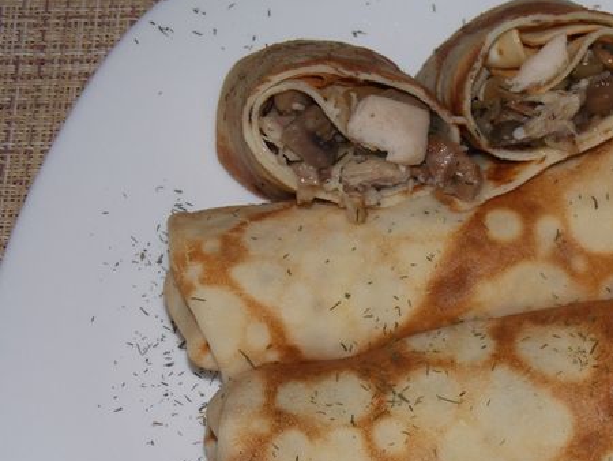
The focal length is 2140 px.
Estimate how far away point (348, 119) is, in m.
0.596
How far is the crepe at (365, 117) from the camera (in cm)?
61.4
